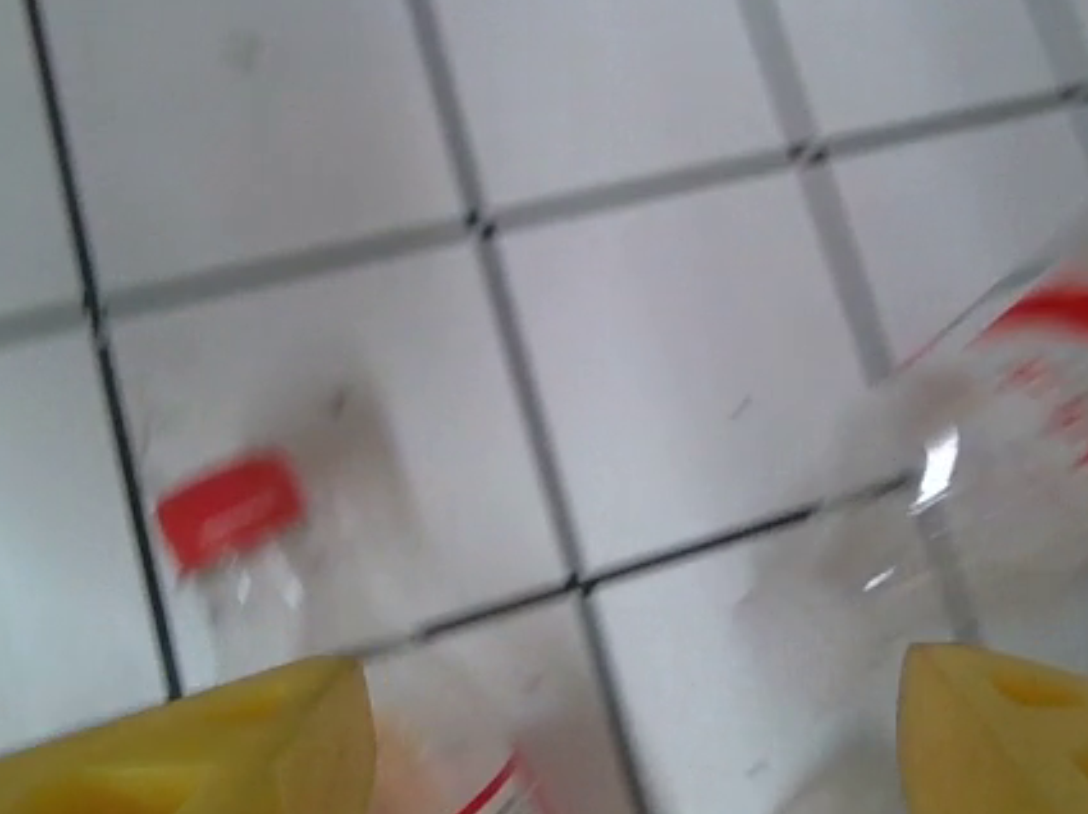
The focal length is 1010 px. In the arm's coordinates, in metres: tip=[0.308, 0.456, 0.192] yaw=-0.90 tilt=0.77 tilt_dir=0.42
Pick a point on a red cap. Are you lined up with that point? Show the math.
Red cap: at (241, 502)
Where the gripper would land if lowered vertically: (470, 651)
Offset right in the image ~ -0.052 m
Offset up in the image ~ 0.031 m
Image right, in the arm's axes = (cos(yaw), sin(yaw)) = (cos(-0.90), sin(-0.90)) = (0.622, -0.783)
Image up, in the arm's axes = (-sin(yaw), cos(yaw)) = (0.783, 0.622)
Move = offset right * image right + offset up * image up = -0.052 * (0.622, -0.783) + 0.031 * (0.783, 0.622) = (-0.008, 0.060) m
Target = tip + move = (0.308, 0.456) + (-0.008, 0.060) = (0.300, 0.516) m
Length of the move = sqrt((-0.008)**2 + 0.060**2) = 0.061 m
Lined up (within 0.02 m)? 0.061 >= 0.02, so no
